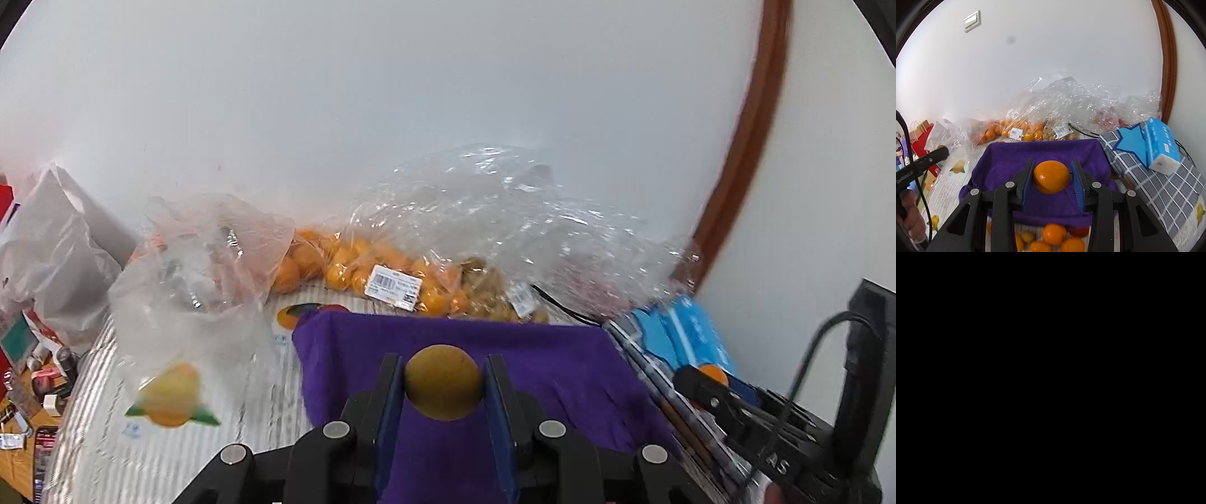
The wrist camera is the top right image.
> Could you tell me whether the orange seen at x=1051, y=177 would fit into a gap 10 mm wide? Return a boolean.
false
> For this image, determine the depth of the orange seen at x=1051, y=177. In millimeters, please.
Roughly 94 mm.
